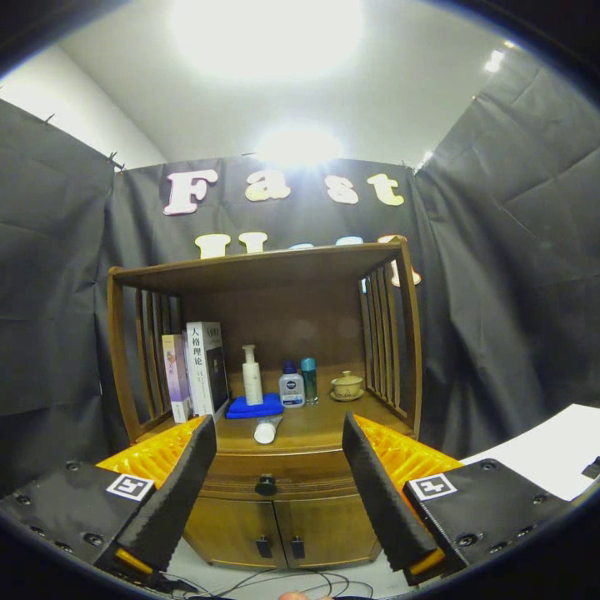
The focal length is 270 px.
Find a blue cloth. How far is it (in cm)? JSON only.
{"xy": [239, 411], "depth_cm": 59.6}
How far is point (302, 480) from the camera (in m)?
0.405
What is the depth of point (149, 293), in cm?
61.9
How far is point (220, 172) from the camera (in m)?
1.498
